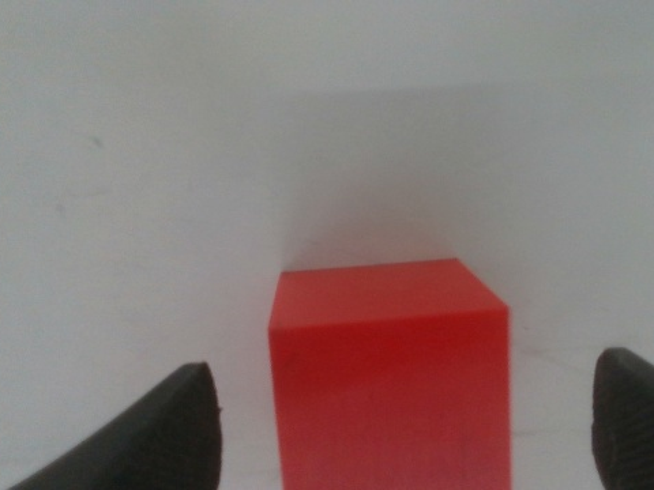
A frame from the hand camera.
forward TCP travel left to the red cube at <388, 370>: 1.4 cm
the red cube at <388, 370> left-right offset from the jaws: 0.5 cm left
